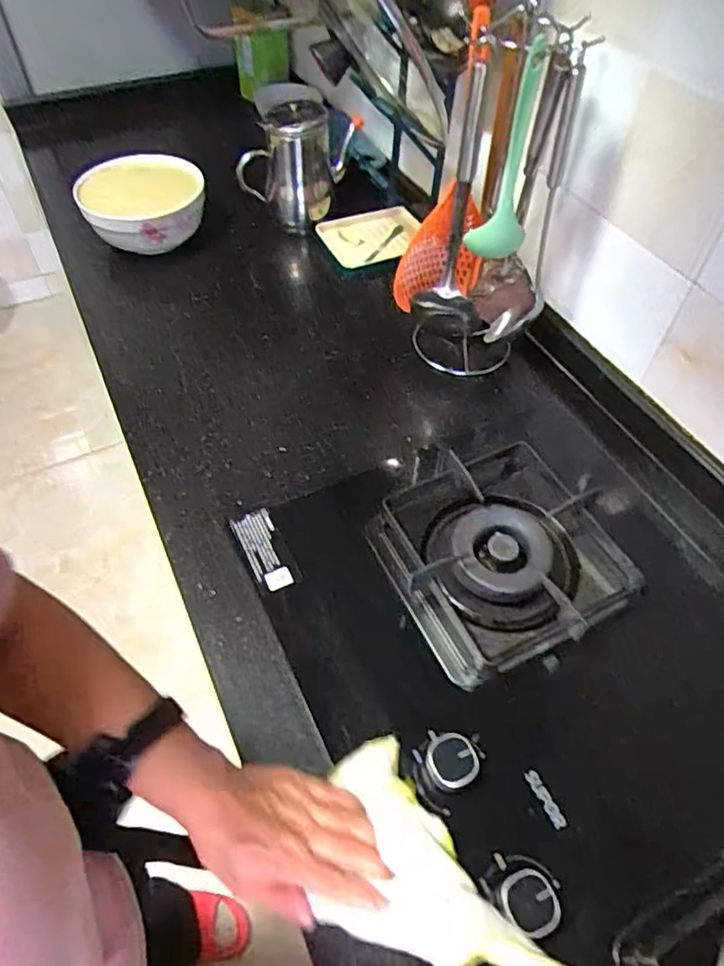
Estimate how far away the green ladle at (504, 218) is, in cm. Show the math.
Edge pixels: (546, 34), (472, 253)
Physical size ≈ 24.9 cm
Size in pixels = √((546 - 472)² + (253 - 34)²) = 231 px
Focal length ≈ 600 px
Depth = focal length × physical size / size in pixels = 600 × 24.9 / 231 = 64.7 cm
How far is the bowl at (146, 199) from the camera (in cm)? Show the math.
Edge pixels: (71, 193), (206, 193)
Physical size ≈ 20.8 cm
Size in pixels = 206 - 71 = 135 px
Depth = focal length × physical size / size in pixels = 600 × 20.8 / 135 = 92.4 cm
